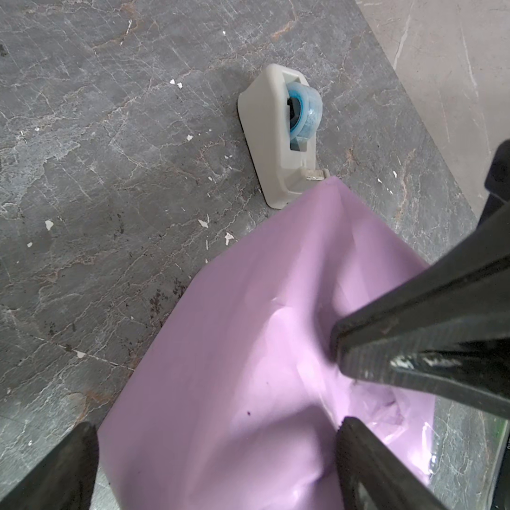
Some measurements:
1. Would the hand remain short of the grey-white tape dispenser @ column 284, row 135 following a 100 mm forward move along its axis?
yes
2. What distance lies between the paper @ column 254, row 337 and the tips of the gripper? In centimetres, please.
3.2 cm
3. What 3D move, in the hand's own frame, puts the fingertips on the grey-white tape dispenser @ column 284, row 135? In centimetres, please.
6.3 cm right, 6.0 cm up, 23.4 cm forward
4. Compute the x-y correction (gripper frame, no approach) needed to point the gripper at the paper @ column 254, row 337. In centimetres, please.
1.2 cm right, 2.6 cm up
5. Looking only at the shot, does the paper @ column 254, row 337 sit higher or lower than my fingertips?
higher
